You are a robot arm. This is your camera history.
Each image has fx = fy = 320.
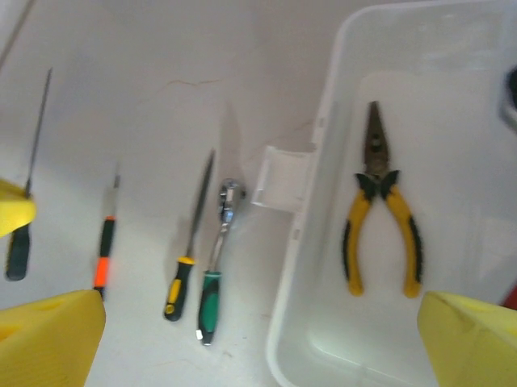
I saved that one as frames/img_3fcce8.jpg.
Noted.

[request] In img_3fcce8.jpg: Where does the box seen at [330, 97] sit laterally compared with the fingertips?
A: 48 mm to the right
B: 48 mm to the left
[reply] A
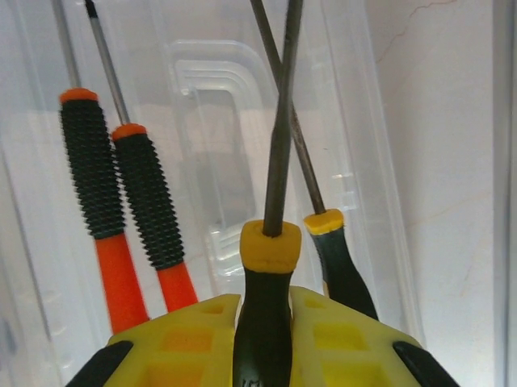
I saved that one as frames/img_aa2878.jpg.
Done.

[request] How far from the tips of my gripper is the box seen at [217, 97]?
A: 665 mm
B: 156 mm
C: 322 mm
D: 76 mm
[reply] B
